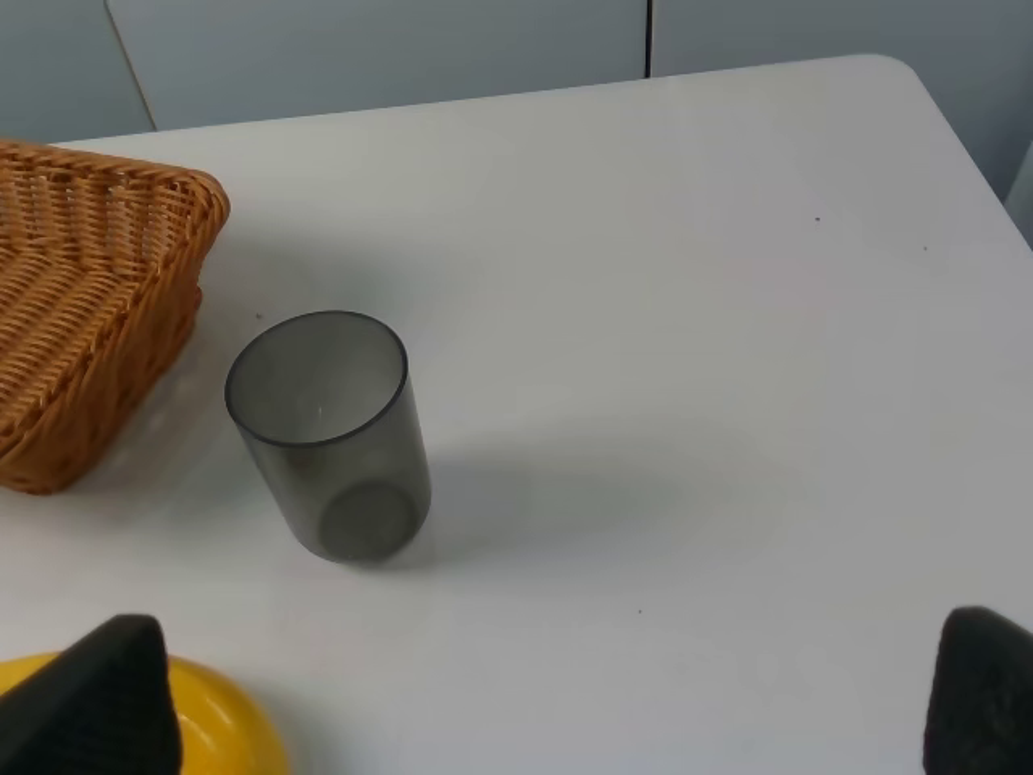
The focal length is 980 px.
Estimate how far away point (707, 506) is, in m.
0.433
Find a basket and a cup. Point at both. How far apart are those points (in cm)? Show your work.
Basket: at (105, 238), depth ≈ 51.6 cm
Cup: at (320, 404), depth ≈ 40.2 cm
Difference in the image plane ≈ 15.9 cm
Depth difference = 51.6 - 40.2 = 11.4 cm
Total distance = √(difference in the image plane² + depth difference²) = √(15.9² + 11.4²) = 19.6 cm
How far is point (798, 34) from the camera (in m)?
0.721
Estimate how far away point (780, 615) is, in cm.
39.7
